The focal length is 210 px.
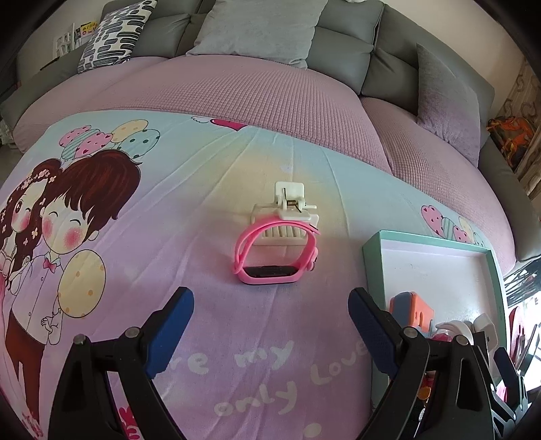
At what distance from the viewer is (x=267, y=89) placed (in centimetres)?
34.3

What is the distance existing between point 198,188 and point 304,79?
1.530 ft

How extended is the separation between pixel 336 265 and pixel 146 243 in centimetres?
16.4

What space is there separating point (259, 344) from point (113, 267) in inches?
5.21

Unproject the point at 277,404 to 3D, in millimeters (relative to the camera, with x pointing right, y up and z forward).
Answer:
(6, -123, 112)

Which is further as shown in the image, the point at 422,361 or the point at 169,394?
the point at 169,394

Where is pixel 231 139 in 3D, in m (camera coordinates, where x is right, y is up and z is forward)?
(-0.046, 0.114, 0.234)

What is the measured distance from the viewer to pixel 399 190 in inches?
10.06

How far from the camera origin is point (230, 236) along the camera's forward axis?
171 mm

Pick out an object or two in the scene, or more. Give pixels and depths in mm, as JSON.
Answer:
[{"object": "teal-rimmed tray", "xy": [372, 257], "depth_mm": 167}, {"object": "cartoon-printed cloth", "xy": [202, 210], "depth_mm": 177}]

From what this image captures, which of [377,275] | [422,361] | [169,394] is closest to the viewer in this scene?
[422,361]

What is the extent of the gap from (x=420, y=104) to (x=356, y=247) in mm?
707

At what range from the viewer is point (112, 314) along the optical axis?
0.389 ft

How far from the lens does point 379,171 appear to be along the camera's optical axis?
0.272m

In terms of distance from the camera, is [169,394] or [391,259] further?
[391,259]

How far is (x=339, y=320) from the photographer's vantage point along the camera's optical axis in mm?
152

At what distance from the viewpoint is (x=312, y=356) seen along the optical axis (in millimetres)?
135

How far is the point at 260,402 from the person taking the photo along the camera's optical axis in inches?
4.38
